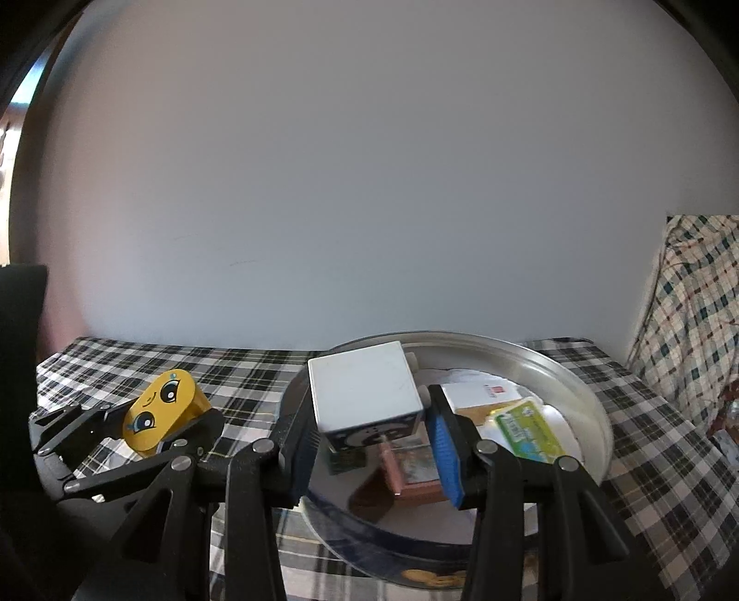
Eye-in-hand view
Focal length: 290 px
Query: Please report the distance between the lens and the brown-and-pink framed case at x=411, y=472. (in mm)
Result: 165mm.
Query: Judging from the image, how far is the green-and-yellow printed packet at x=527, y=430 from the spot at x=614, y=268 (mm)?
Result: 447mm.
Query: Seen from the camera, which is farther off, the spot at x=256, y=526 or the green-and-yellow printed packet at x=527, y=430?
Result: The green-and-yellow printed packet at x=527, y=430.
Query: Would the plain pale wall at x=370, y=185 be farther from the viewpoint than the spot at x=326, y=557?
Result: Yes.
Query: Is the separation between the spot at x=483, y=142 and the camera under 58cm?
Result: Yes.
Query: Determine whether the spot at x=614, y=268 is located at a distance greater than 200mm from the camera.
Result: Yes.
